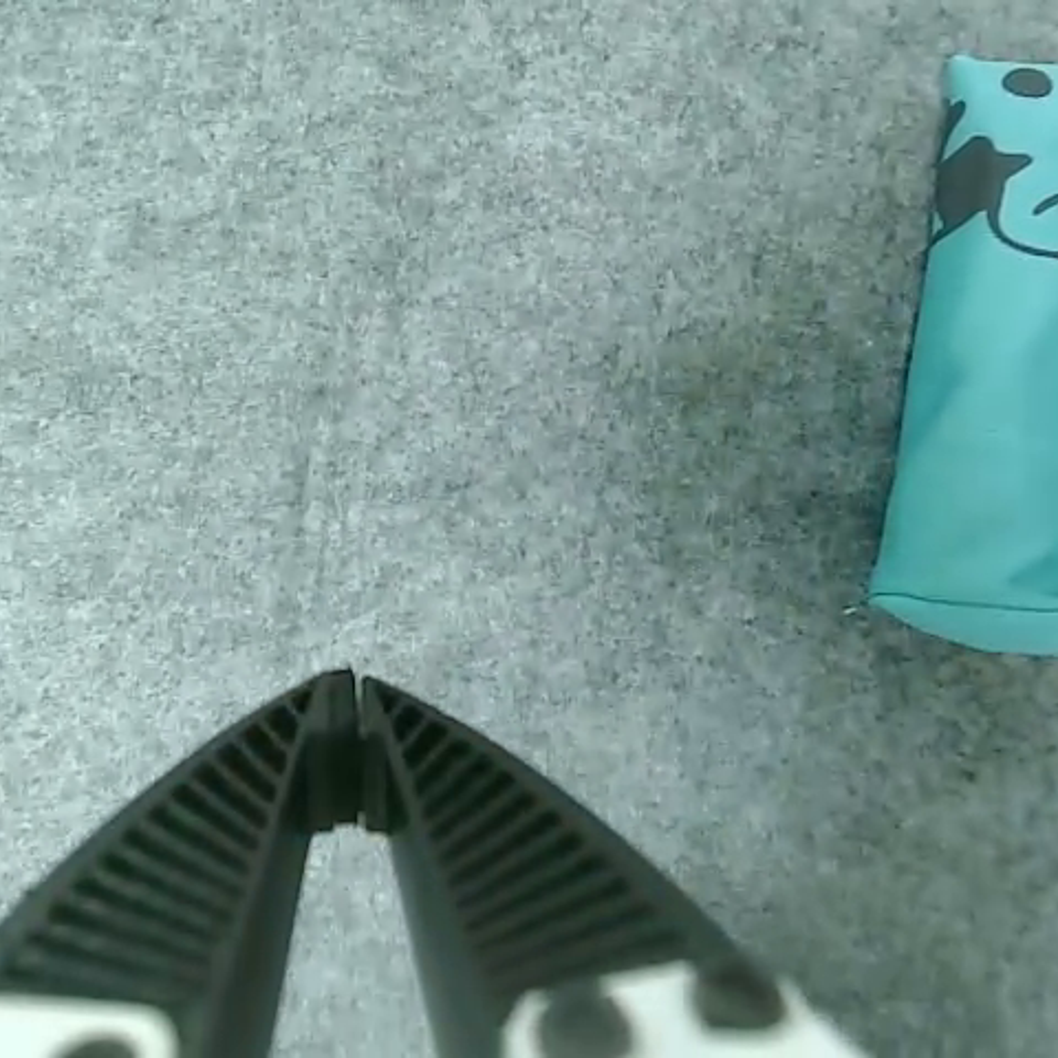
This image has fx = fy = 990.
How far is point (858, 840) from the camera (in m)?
0.26
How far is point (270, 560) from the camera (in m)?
0.27
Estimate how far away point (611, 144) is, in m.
0.27
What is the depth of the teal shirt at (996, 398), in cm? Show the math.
True span ~ 14.2 cm
Edge pixels: (996, 62), (996, 651)
Span in the image = 651 - 62 = 589 px
Distance = focal length * true span / span in the image = 990 * 14.2 / 589 = 23.9 cm
